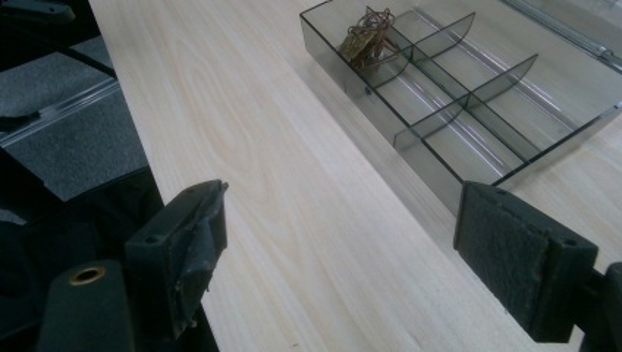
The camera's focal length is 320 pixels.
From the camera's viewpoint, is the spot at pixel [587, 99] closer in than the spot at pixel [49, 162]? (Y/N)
Y
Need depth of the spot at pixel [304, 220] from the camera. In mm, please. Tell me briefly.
I'd say 206 millimeters.
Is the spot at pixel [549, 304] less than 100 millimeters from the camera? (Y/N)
Y
